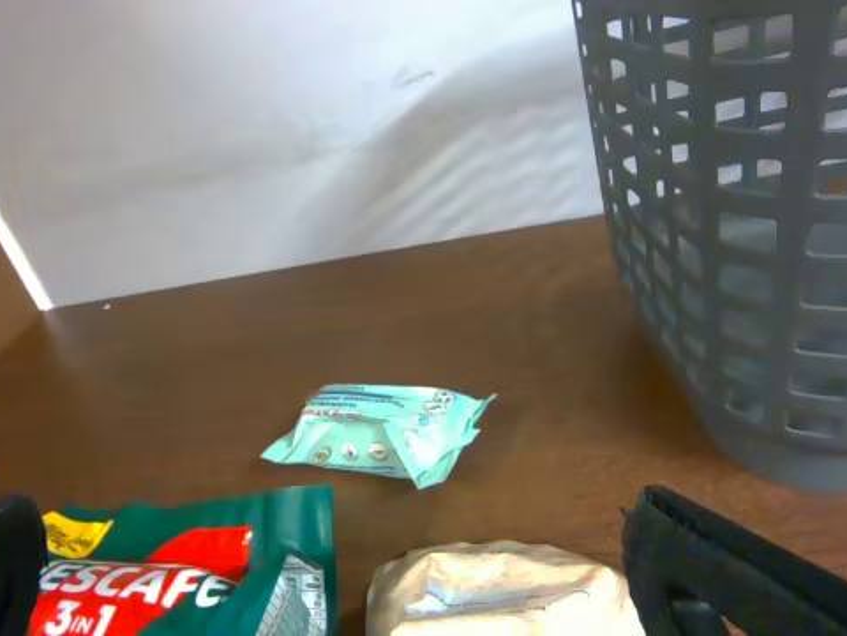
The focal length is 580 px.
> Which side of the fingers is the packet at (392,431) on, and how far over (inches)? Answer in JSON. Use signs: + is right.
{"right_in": 1}
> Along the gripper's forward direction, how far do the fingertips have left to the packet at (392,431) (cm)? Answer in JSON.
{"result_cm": 18}
